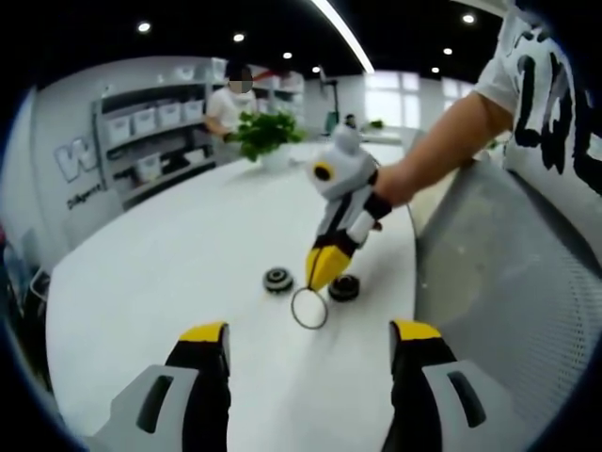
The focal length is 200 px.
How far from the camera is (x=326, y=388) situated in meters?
0.150

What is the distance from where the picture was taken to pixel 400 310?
22.3 centimetres

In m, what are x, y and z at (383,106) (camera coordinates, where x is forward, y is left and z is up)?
(3.868, -1.840, 2.977)

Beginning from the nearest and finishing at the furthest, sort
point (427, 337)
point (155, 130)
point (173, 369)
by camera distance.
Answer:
point (173, 369) < point (427, 337) < point (155, 130)

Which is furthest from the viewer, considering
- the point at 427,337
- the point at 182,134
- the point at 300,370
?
the point at 182,134

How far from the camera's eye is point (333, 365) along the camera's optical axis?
6.77 inches

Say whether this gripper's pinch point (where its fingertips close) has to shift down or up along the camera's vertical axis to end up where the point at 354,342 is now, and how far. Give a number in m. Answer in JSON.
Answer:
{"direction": "down", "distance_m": 0.065}

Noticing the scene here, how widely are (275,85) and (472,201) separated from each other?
12.795 feet

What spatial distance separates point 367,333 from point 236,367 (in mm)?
152

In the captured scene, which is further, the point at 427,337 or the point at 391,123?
the point at 391,123

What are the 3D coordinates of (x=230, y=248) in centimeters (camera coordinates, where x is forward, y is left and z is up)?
(37.6, 15.0, -3.3)

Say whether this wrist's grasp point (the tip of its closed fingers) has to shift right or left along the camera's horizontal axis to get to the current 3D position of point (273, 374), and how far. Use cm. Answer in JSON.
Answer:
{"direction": "left", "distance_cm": 3.8}

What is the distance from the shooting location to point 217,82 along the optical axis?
1.875 metres

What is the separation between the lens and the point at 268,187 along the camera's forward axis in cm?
69.1

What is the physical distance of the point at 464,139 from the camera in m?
0.209

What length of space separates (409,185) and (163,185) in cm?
271.4

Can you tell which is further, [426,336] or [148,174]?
[148,174]

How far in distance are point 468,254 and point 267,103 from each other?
383.2 centimetres

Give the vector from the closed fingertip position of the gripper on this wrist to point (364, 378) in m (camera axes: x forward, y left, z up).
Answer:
(0.039, -0.055, -0.088)

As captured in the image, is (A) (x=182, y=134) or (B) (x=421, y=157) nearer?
(B) (x=421, y=157)

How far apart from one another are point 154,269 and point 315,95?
17.472ft

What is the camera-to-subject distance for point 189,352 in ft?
0.216

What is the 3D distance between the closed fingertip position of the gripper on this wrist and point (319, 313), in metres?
0.129

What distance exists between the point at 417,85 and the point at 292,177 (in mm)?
4941

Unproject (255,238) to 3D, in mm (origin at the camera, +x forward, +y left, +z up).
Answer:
(401, 105, -15)

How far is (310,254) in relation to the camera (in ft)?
0.748

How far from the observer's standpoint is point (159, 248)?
39.3cm
